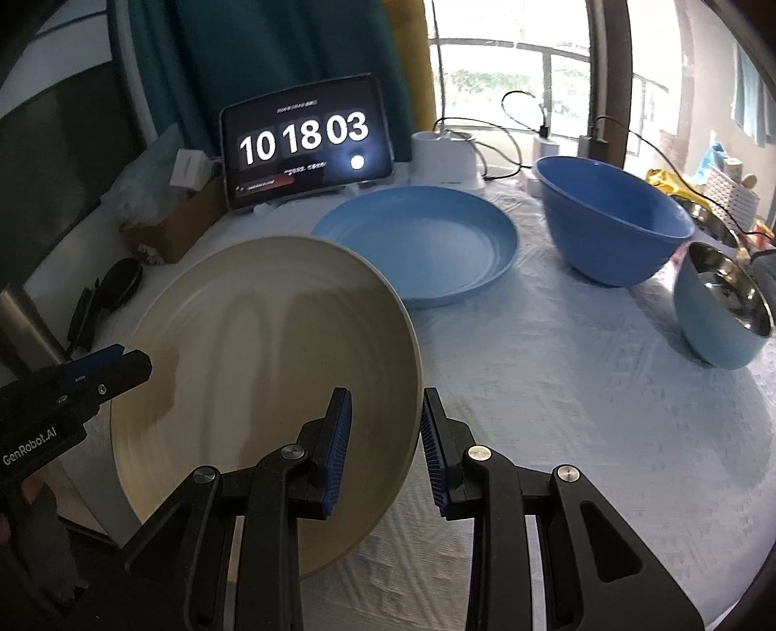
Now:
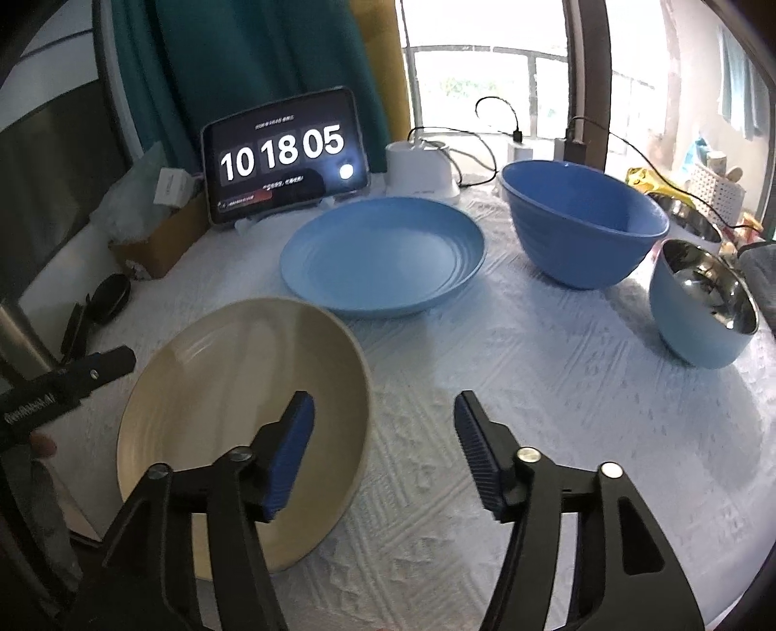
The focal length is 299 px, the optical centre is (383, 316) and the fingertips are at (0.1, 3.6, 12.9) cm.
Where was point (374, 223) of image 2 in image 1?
[404, 212]
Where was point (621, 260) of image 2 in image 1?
[647, 260]
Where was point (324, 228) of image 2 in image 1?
[350, 215]
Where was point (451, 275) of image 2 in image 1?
[485, 267]
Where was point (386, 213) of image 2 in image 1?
[416, 202]
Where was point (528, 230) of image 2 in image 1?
[564, 225]
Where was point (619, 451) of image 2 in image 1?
[647, 444]
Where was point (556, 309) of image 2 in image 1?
[586, 305]
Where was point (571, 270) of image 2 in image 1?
[601, 267]
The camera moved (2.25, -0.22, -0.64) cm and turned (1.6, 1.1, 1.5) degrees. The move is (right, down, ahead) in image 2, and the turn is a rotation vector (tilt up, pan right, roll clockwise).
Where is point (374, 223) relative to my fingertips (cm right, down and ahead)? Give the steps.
Same point in image 1: (404, 212)
Lens distortion: small
With the camera's turn undone = (404, 212) rotated by (-1.6, -1.1, -1.5) degrees = (395, 221)
Parallax in x = 395 − 374 = 21 px
Pixels from centre = 395 − 383 = 12 px
Depth = (focal length × move right − pixels from centre × move ahead) ÷ parallax = (299 × 2.25 − 12 × (-0.64)) ÷ 21 = (672.75 − (-7.68)) ÷ 21 = 680.43 ÷ 21 = 32.4 cm
Right of the camera ≈ -1.0 cm
Down from the camera ≈ -10.5 cm
Offset = (right, down, depth) − fingertips = (-1.0, -10.5, 32.4) − (0.1, 3.6, 12.9) = (-1.1, -14.1, 19.5) cm
Between the fingers? no
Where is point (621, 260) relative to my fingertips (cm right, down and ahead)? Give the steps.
Same point in image 1: (647, 260)
Lens distortion: too large to triangulate
Depth ≈ 16.5 cm
Right of the camera ≈ 17.4 cm
Down from the camera ≈ -4.1 cm
Offset = (right, down, depth) − fingertips = (17.4, -4.1, 16.5) − (0.1, 3.6, 12.9) = (17.3, -7.7, 3.6) cm
Between the fingers? no
